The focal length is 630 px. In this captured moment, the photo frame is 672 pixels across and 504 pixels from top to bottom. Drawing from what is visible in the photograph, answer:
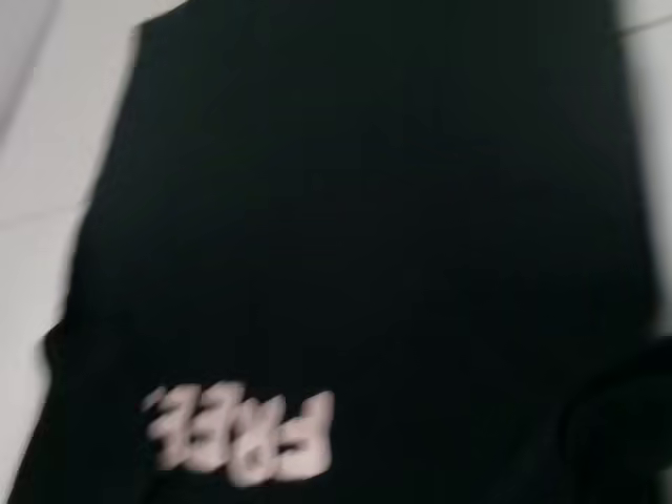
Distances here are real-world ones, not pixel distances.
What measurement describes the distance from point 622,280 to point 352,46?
294 mm

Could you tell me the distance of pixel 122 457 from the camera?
45.3cm

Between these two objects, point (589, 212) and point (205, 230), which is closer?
point (589, 212)

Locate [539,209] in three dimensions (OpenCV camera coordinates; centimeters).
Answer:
(10.5, -2.4, 34.2)

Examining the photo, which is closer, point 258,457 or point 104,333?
point 258,457

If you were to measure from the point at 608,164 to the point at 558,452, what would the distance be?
14.8 cm

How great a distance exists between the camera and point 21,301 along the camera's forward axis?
0.651 m

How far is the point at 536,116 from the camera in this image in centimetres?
37.0

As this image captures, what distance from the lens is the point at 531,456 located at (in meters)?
0.290

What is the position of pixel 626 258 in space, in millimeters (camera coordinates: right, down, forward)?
(134, 2, 304)

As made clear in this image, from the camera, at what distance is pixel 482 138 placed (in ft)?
1.266

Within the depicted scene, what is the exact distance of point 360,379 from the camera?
36.4 cm

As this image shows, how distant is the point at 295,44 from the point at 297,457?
13.78 inches

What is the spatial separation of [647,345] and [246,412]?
0.240 m

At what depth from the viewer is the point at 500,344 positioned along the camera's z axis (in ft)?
1.057

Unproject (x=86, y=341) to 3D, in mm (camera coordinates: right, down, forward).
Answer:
(-216, 74, 541)

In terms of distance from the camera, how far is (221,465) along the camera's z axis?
0.402m

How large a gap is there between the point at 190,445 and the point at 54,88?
61.9 cm

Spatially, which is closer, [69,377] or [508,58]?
[508,58]

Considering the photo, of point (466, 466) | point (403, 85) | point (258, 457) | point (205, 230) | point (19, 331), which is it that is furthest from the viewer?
point (19, 331)

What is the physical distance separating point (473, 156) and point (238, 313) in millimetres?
193

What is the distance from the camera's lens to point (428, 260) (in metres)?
0.370

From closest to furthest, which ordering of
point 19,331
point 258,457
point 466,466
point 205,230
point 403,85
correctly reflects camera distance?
point 466,466 < point 258,457 < point 403,85 < point 205,230 < point 19,331
